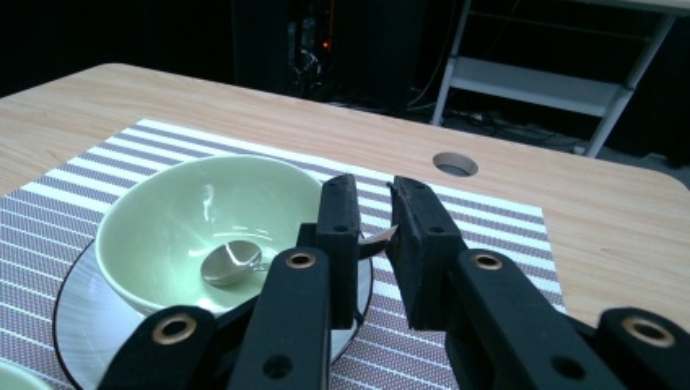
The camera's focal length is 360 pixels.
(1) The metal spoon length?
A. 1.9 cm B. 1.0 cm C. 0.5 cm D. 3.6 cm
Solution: D
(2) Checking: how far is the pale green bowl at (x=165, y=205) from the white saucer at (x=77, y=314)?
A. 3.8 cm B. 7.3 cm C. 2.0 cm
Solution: B
